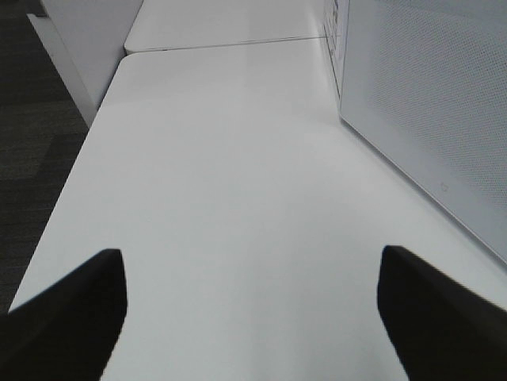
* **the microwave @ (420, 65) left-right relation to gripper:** right
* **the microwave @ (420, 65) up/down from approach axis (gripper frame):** up by 1.4 in
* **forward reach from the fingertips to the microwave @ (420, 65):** 10.6 in
